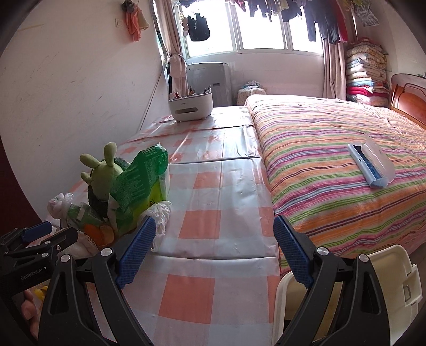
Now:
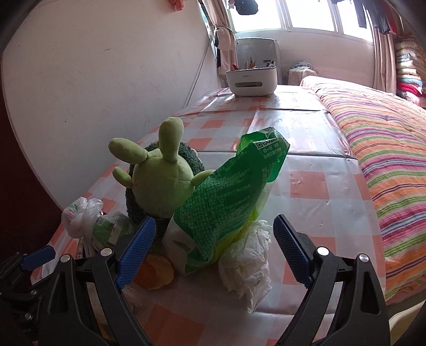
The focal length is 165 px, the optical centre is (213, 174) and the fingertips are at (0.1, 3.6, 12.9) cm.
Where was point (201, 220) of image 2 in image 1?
[118, 187]
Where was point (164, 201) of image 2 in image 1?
[107, 189]
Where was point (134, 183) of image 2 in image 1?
[92, 180]
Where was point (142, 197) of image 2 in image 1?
[96, 188]
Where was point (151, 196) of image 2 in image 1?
[100, 185]
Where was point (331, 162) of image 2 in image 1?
[234, 163]
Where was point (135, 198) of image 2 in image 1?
[92, 190]
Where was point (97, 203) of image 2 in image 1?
[70, 195]
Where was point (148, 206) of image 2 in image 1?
[100, 193]
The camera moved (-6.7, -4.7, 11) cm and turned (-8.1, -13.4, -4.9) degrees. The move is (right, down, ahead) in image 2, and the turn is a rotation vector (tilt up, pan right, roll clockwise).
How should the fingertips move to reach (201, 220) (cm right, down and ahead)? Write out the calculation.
Same point in image 1: (118, 187)
Lens distortion: significant, but it mostly cancels in the depth
With the camera's turn undone = (118, 187) rotated by (8.1, 13.4, 4.9) degrees = (164, 158)
Shift in y = 158 - 220 = -62 px
Pixels from centre = 158 - 174 = -16 px
Depth = (focal length * move down - pixels from centre * move ahead) / shift = (165 * (-4.7) - (-16) * 11) / (-62) = (-775.5 - (-176)) / (-62) = -599.5 / (-62) = 9.7 cm
Right of the camera = (x - centre x) * depth / focal length = (201 - 213) * 9.7 / 165 = -0.7 cm
Down from the camera = (y - centre y) * depth / focal length = (220 - 174) * 9.7 / 165 = 2.7 cm
Offset = (right, down, depth) - fingertips = (-0.7, 2.7, 9.7) - (0.1, 3.6, 12.9) = (-0.8, -0.9, -3.2) cm
Would closing now pinch that exact spot? maybe
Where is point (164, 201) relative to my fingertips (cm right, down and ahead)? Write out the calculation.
Same point in image 1: (107, 189)
Lens distortion: significant, but it mostly cancels in the depth
With the camera's turn undone = (107, 189) rotated by (8.1, 13.4, 4.9) degrees = (155, 159)
Shift in y = 159 - 201 = -42 px
Pixels from centre = 159 - 174 = -15 px
Depth = (focal length * move down - pixels from centre * move ahead) / shift = (165 * (-4.7) - (-15) * 11) / (-42) = (-775.5 - (-165)) / (-42) = -610.5 / (-42) = 14.5 cm
Right of the camera ≈ -4.6 cm
Down from the camera ≈ 2.5 cm
Offset = (right, down, depth) - fingertips = (-4.6, 2.5, 14.5) - (0.1, 3.6, 12.9) = (-4.7, -1.1, 1.6) cm
Would closing now pinch that exact spot? no
